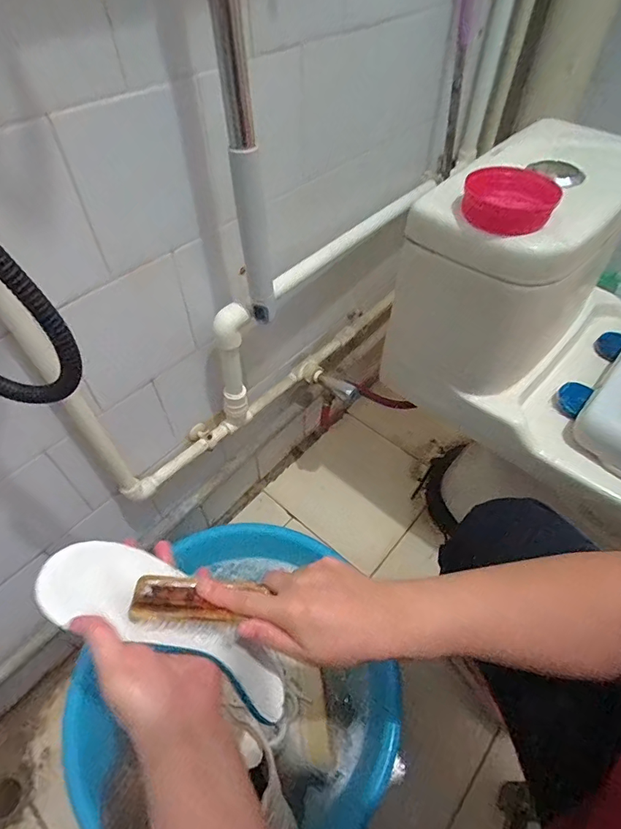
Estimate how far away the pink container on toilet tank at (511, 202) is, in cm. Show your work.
Opposite edges: (461, 200), (560, 200)
True size ≈ 10.7 cm
Size in the image = 560 - 461 = 99 px
Focal length ≈ 440 px
Depth = focal length · true size / size in the image = 440 · 10.7 / 99 = 47.6 cm
